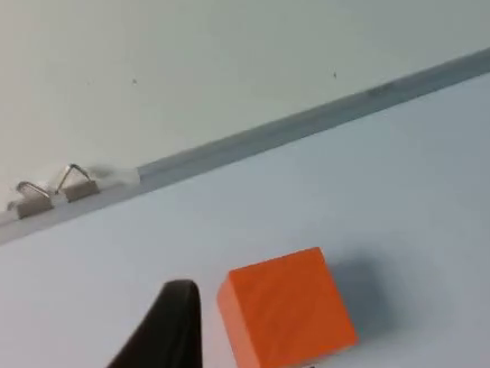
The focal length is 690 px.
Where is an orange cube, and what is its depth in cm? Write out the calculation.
Position in the image: (285, 314)
Endpoints: (267, 261), (301, 364)
Size in the image = sqrt((301 - 267)^2 + (364 - 261)^2) = 108 px
Physical size ≈ 4.9 cm
Distance = focal length * physical size / size in the image = 690 * 4.9 / 108 = 31.3 cm
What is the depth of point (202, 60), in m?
0.459
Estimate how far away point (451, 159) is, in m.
0.442
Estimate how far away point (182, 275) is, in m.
0.379
